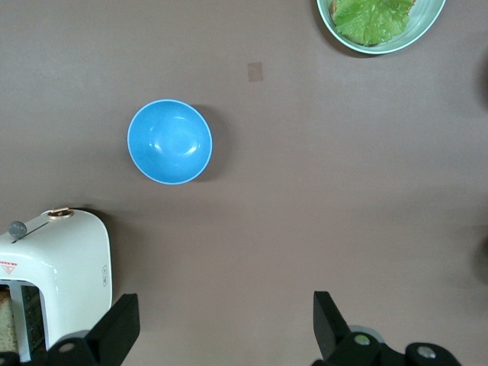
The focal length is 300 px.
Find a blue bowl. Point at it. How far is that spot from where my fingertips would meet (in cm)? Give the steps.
Where the fingertips would meet: pixel (227, 297), depth ≈ 16.4 cm
Blue bowl: pixel (170, 142), depth ≈ 51.8 cm
Ahead = object depth - fingertip depth = 51.8 - 16.4 = 35.4 cm
Right of the fingertips ≈ -12.3 cm
Down from the fingertips ≈ -13.9 cm
Straight-line distance = sqrt(ahead^2 + right^2 + down^2) = sqrt(35.4^2 + (-12.3)^2 + (-13.9)^2) = 40.0 cm
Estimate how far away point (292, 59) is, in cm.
48.9
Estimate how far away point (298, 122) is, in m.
0.51
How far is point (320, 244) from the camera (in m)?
0.57
